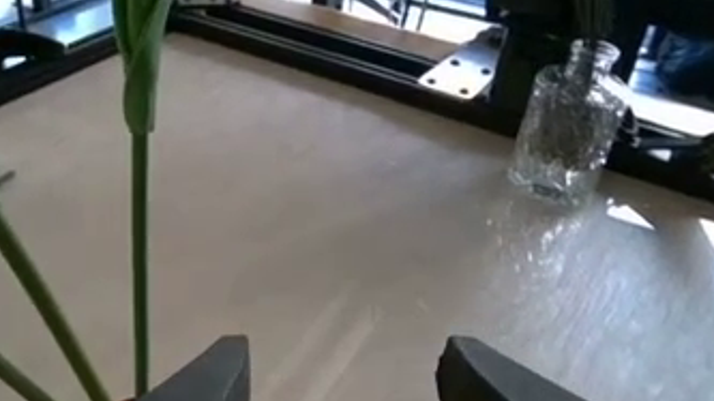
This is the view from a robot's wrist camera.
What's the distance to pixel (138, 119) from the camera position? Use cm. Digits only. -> 16.6
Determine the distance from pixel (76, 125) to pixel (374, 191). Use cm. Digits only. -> 24.5
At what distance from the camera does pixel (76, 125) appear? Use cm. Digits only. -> 54.2
